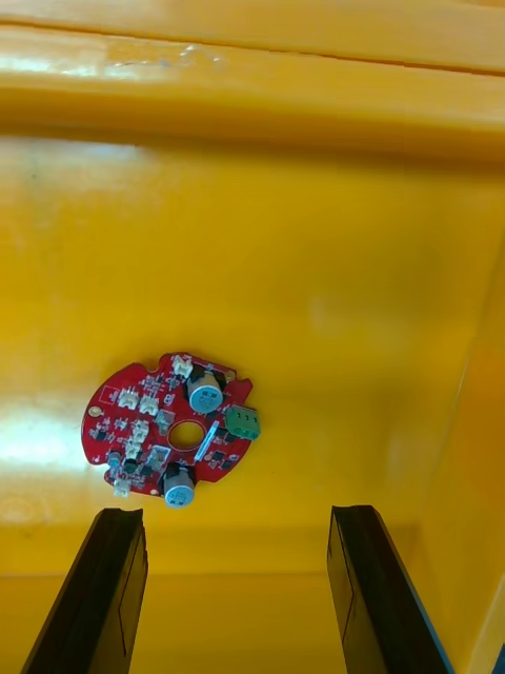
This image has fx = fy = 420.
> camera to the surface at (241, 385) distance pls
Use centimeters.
21.7 cm.
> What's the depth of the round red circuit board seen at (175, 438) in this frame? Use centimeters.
22.6 cm.
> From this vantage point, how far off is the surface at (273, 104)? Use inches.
4.7 in.
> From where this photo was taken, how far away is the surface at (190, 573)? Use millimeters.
271 mm.
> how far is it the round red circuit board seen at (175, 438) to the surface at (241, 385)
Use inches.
1.9 in.
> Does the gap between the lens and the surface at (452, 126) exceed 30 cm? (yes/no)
No.
